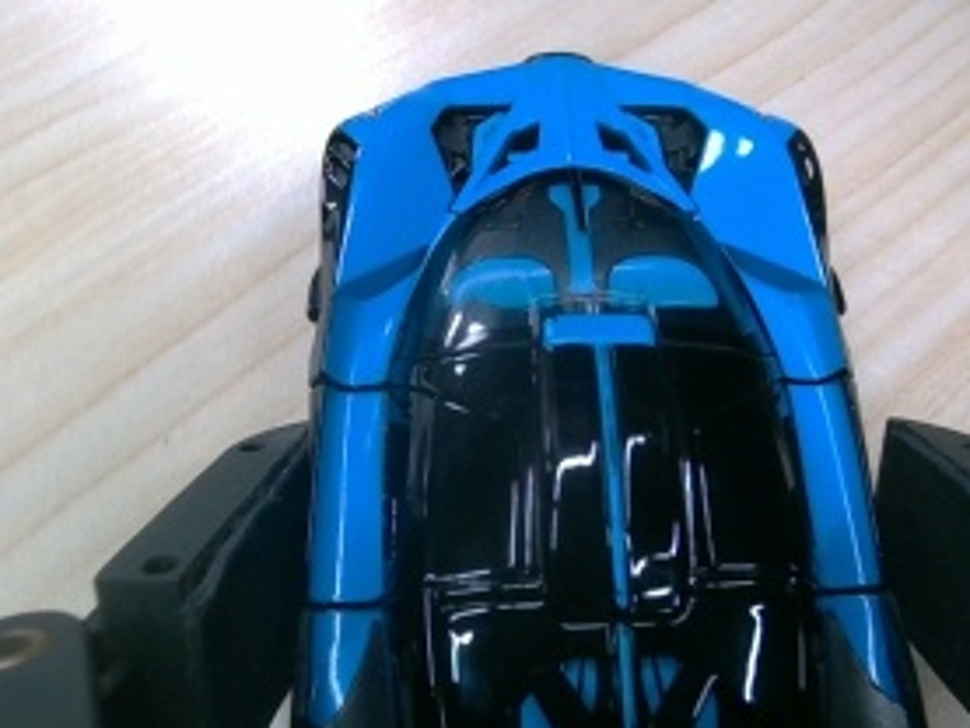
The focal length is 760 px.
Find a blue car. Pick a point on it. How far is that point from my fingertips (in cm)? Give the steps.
Where the fingertips would meet: pixel (594, 470), depth ≈ 11.4 cm
Blue car: pixel (607, 656), depth ≈ 7.0 cm
Forward = object depth - fingertip depth = 7.0 - 11.4 = -4.4 cm
Right of the fingertips ≈ -0.2 cm
Down from the fingertips ≈ 1.4 cm
Total distance = √(forward² + right² + down²) = √((-4.4)² + (-0.2)² + 1.4²) = 4.6 cm
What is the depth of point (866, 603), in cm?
7.3
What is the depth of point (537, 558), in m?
0.07
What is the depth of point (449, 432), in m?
0.08
